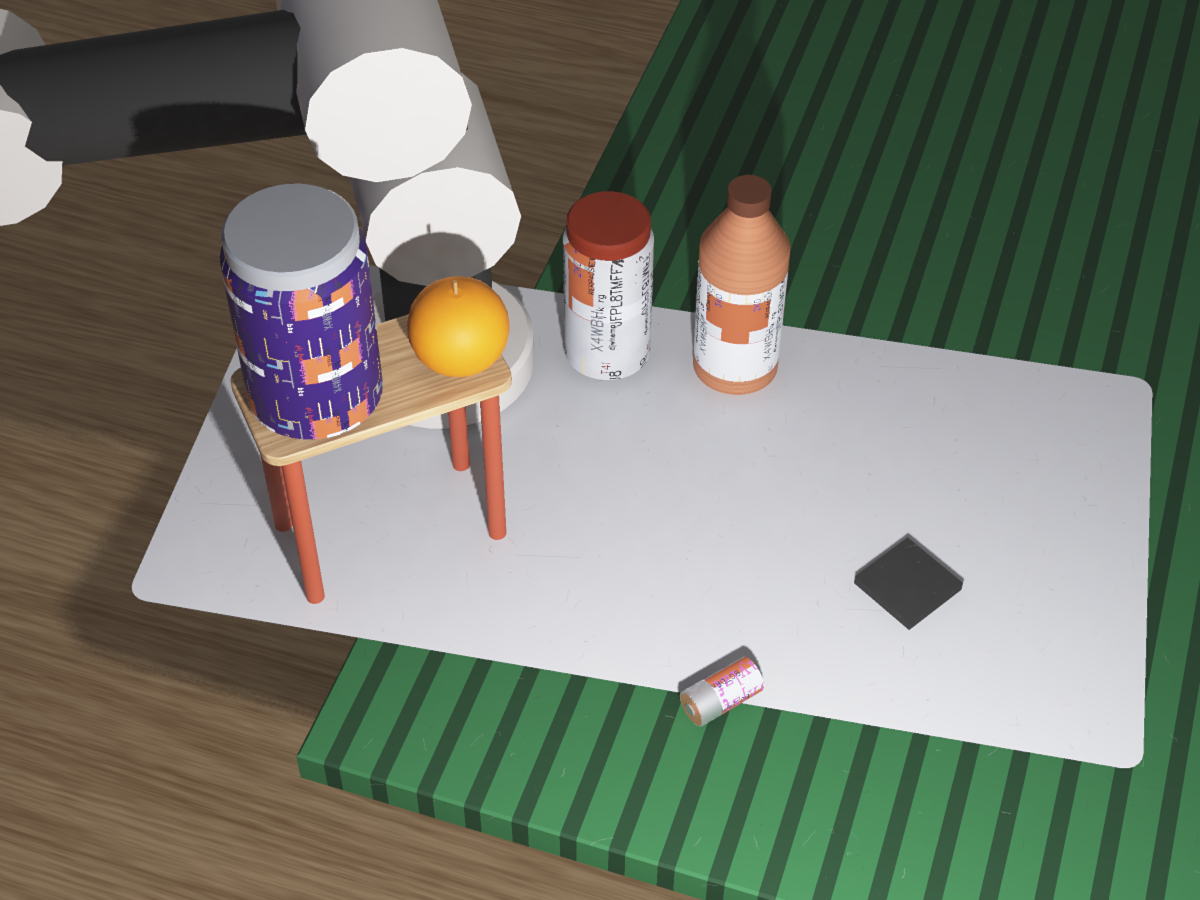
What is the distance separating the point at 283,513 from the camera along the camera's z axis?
1365 millimetres

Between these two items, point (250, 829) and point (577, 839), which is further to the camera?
point (250, 829)

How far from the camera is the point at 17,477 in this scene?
229.6 cm

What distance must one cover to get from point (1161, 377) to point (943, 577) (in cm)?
27.2

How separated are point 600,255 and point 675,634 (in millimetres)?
271

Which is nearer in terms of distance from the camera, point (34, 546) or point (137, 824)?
point (137, 824)

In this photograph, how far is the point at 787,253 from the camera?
138.5cm

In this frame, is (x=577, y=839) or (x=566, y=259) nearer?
(x=577, y=839)

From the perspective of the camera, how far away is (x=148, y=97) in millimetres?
1264

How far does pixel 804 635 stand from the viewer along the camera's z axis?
4.340 feet

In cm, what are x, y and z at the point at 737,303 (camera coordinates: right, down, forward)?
(9.8, -10.5, 139.2)

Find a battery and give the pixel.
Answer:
(721, 691)

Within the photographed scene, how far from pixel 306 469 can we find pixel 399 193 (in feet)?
0.810

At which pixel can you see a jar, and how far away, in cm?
(302, 310), 113.2 cm

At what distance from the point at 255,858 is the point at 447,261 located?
87.7 centimetres

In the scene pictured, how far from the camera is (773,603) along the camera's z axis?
1340 mm

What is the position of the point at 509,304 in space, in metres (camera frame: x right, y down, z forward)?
(-0.069, -0.110, 1.477)

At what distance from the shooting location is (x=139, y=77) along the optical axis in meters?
1.263

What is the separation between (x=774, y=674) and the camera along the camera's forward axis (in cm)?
130.2
